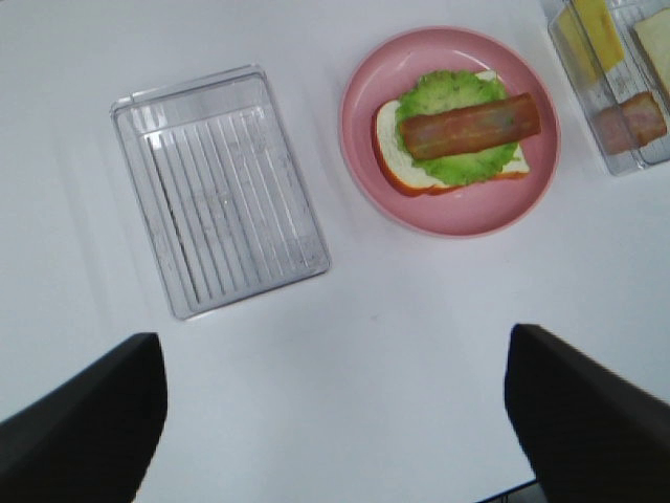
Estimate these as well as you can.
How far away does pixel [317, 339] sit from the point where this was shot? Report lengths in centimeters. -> 45.7 centimetres
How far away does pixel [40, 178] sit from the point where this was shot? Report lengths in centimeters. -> 46.1 centimetres
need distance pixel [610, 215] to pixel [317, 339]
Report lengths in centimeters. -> 31.1 centimetres
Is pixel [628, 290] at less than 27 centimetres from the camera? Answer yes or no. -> no
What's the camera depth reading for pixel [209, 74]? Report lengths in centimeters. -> 49.7 centimetres
